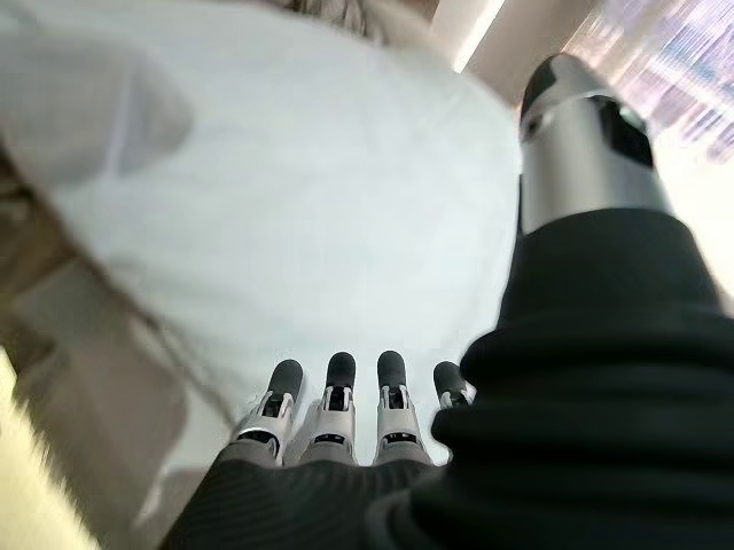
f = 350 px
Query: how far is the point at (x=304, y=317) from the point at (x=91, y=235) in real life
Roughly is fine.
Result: 7 inches
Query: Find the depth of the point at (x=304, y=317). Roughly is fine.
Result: 10 inches
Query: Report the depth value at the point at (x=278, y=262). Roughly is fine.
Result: 11 inches
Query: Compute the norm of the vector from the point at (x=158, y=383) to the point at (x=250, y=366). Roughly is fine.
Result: 3 inches
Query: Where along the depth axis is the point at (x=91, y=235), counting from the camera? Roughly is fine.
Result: 11 inches
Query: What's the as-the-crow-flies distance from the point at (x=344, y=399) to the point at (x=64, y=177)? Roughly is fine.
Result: 12 inches
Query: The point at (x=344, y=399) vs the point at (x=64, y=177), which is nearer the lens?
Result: the point at (x=344, y=399)
